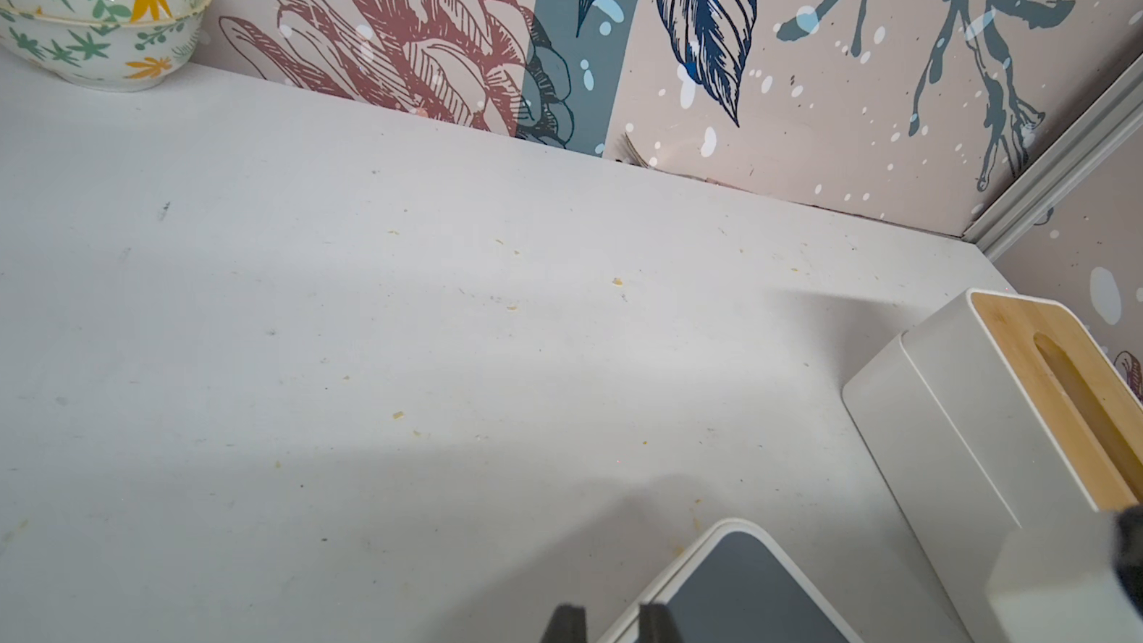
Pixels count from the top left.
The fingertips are 123mm off the tabletop.
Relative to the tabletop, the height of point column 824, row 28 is 138mm.
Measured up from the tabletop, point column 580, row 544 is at 0mm.
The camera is 222mm above the tabletop.
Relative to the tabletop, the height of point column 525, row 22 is 71mm.
